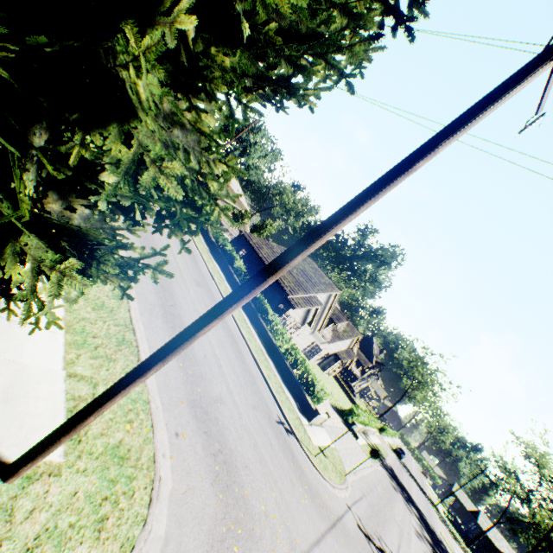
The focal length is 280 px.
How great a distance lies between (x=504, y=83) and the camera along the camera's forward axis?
3.14 m

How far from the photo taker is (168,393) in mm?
7223

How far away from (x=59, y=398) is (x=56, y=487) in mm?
1336

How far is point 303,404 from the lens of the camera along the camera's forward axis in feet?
55.1

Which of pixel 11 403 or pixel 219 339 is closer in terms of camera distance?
pixel 11 403

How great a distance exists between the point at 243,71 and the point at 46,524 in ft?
21.0

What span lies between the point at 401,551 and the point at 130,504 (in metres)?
18.4

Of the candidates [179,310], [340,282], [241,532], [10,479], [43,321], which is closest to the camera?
[10,479]

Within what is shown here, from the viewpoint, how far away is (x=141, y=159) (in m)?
3.25

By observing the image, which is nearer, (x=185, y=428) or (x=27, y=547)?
(x=27, y=547)

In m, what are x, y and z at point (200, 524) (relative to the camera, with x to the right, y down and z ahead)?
(-1.47, 4.84, 5.39)

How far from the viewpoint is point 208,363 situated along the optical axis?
34.0 ft

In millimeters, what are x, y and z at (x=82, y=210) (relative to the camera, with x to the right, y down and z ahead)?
(-2369, -807, 3377)

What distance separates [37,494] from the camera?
3.52 m

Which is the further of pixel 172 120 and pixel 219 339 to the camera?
pixel 219 339

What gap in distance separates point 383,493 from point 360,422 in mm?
10042

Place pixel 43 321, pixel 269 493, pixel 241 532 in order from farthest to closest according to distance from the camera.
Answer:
pixel 269 493 → pixel 241 532 → pixel 43 321

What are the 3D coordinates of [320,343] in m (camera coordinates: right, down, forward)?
(5.64, 8.65, 35.72)

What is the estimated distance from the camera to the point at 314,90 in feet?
13.0

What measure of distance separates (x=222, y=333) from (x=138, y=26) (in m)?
12.5

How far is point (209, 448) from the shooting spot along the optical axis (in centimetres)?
715

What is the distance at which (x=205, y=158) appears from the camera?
11.6 ft

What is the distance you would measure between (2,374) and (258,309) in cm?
1836
